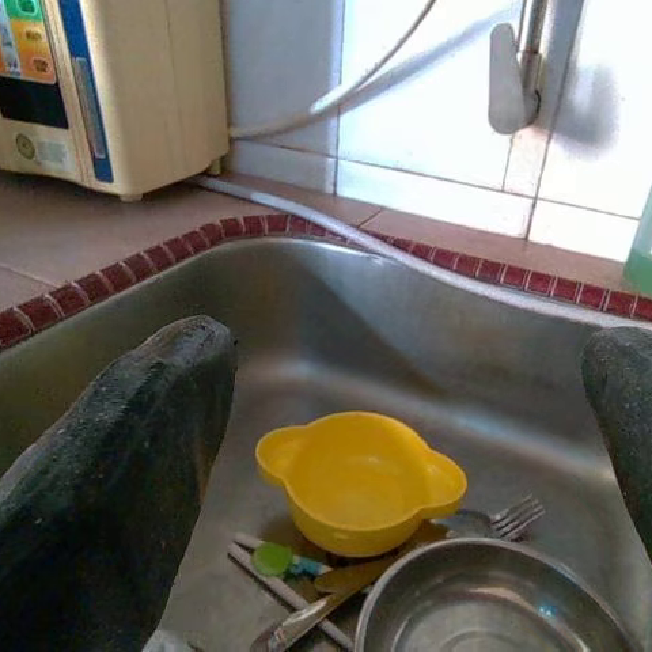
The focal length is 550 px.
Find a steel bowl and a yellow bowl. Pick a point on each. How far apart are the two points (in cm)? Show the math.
Steel bowl: pixel (488, 603), depth ≈ 34.1 cm
Yellow bowl: pixel (359, 478), depth ≈ 39.9 cm
Gap in the image plane ≈ 10.4 cm
Depth gap = 39.9 − 34.1 = 5.8 cm
Total distance = √(gap in the image plane² + depth gap²) = √(10.4² + 5.8²) = 11.9 cm
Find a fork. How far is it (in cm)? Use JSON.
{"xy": [495, 516], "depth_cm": 40.6}
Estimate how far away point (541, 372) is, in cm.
42.0
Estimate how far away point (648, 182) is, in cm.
42.2
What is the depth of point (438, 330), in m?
0.447
